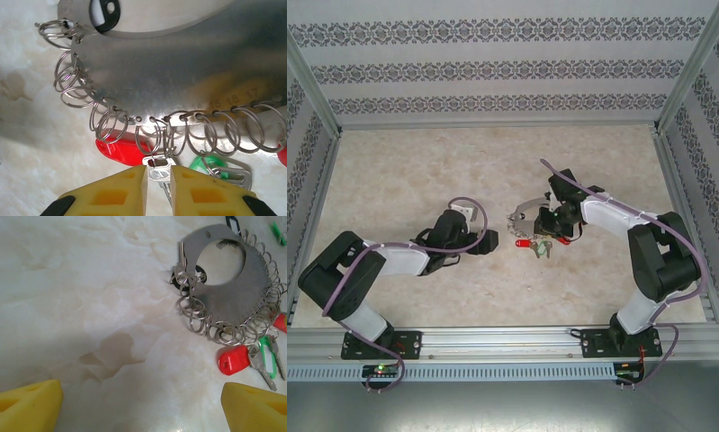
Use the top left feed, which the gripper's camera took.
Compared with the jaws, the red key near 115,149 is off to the left.
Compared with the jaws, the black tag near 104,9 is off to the left.
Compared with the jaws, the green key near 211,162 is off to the right.
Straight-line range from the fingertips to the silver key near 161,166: 4.2 cm.
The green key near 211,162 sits 11.7 cm from the camera.
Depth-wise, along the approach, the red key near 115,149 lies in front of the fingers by 4.5 cm.
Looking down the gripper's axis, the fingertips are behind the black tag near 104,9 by 5.8 cm.
